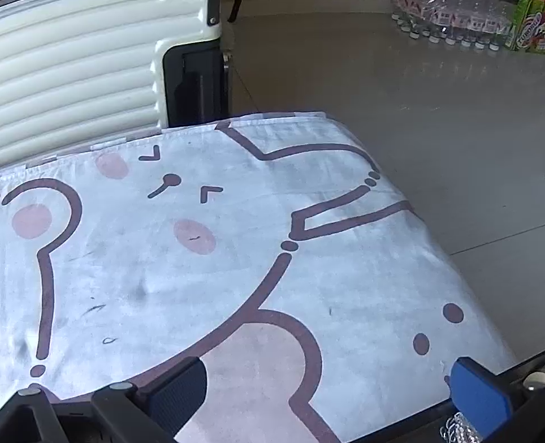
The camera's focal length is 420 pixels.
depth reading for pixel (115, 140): 431 millimetres
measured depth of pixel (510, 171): 738 millimetres
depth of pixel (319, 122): 480 millimetres
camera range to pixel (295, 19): 1210 millimetres
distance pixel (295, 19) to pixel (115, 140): 976 millimetres
